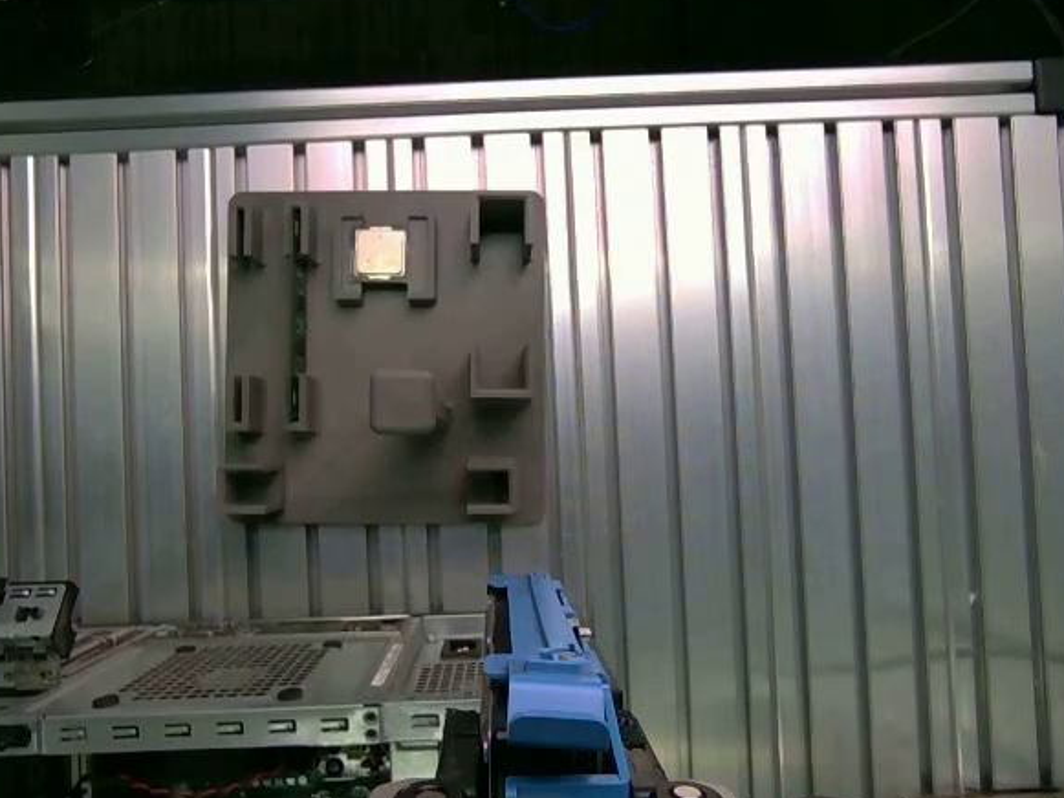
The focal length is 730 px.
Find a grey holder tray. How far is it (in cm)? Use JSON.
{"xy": [385, 357], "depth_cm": 46.8}
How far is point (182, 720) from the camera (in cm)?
30.1
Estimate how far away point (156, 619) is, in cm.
47.0
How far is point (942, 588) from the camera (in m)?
0.474
